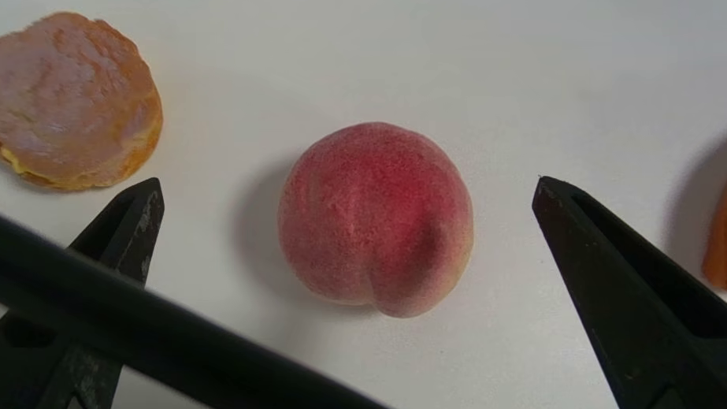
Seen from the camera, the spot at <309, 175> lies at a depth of 17.1 centimeters.
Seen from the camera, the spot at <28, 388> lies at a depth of 6.2 centimeters.
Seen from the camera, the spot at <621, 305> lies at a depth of 9.6 centimeters.
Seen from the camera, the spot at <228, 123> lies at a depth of 24.2 centimeters.
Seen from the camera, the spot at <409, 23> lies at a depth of 26.1 centimeters.
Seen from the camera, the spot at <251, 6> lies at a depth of 25.7 centimeters.
